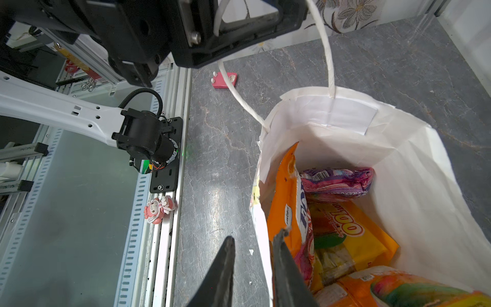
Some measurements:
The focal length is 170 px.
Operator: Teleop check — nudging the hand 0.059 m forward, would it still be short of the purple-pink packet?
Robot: Yes.
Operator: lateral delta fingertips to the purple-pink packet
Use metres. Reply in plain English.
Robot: Laterally, the purple-pink packet lies away from the gripper tips by 0.127 m to the right.
